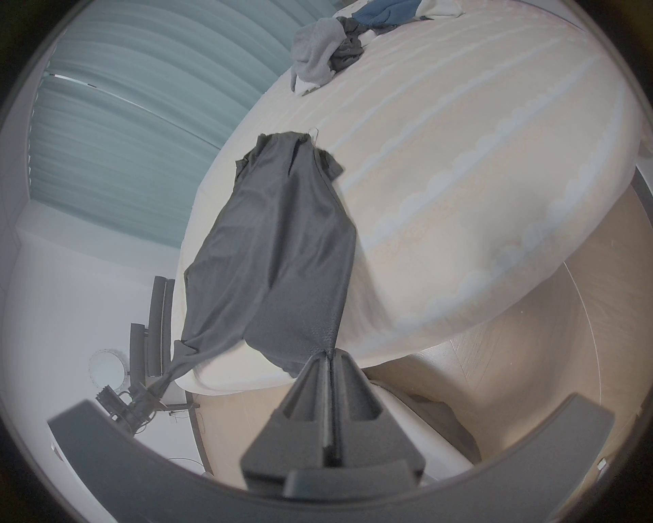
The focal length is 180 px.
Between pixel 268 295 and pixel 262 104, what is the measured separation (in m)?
1.007

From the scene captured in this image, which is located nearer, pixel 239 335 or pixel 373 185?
pixel 373 185

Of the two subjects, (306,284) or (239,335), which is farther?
(239,335)

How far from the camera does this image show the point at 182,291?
62.3cm

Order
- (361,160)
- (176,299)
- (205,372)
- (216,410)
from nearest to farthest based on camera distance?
(361,160)
(205,372)
(176,299)
(216,410)

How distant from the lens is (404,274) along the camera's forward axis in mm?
127

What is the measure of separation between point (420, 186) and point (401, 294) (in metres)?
0.091

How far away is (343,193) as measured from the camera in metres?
0.183

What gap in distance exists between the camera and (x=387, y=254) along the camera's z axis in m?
0.138

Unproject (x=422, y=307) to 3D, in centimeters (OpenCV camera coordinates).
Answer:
(7.1, 3.4, 11.8)

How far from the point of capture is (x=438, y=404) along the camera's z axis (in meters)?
0.310

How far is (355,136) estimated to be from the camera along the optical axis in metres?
0.195

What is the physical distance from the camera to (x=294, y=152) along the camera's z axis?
0.869 feet

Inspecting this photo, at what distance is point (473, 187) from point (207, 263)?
1.640 ft

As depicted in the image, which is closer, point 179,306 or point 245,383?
point 245,383

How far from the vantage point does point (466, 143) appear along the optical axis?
108 millimetres

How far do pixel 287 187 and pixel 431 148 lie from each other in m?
0.174

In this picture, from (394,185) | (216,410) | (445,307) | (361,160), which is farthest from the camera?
(216,410)

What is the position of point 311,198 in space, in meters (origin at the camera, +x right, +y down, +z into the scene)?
(-0.017, -0.073, 0.199)

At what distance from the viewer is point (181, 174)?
1.330 meters

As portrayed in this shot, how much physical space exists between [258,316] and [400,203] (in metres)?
0.199

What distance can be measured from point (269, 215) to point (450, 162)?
0.221 metres

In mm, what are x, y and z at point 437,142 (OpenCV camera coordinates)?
(103, -109, 126)
